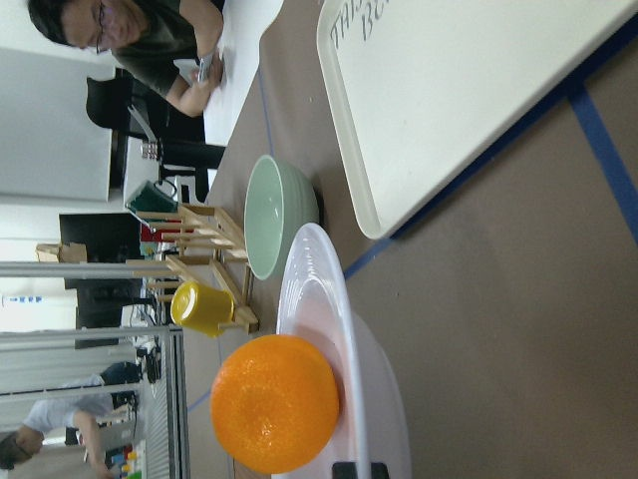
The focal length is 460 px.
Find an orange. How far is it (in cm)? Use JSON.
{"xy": [273, 391], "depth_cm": 22.3}
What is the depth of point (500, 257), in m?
0.28
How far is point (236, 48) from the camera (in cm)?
119.5
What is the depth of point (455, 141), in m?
0.31
